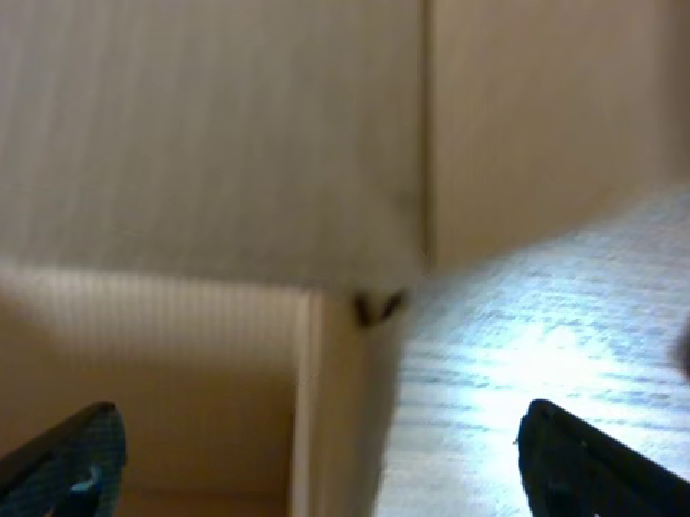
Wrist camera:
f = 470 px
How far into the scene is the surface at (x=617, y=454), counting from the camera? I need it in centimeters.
7.1
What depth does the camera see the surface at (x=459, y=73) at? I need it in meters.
0.132
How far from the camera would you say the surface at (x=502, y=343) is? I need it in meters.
0.165
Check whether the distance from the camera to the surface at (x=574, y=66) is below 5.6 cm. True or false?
False
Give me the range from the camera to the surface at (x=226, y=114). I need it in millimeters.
131
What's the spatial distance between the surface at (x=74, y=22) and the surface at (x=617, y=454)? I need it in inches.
6.0
